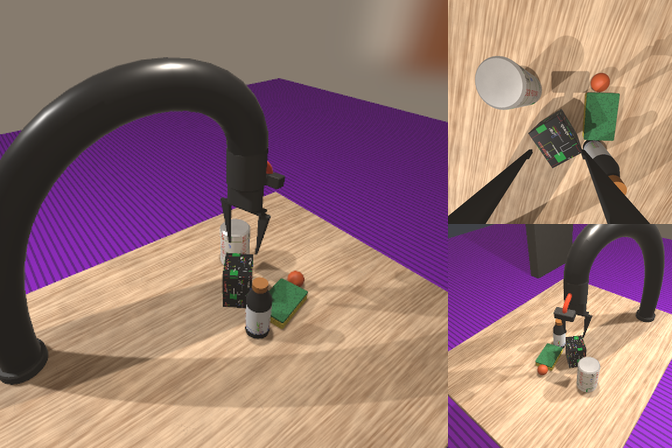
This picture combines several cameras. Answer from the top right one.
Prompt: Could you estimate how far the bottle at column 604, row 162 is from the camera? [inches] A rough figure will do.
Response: 7 inches.

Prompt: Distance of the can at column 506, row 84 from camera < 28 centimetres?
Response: Yes.

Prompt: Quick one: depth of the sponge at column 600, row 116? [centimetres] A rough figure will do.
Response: 24 centimetres.

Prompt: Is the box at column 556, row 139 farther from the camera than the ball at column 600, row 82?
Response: No.

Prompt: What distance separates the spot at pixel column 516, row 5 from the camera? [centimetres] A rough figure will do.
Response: 24 centimetres.

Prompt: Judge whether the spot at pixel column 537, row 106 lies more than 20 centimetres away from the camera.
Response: Yes.

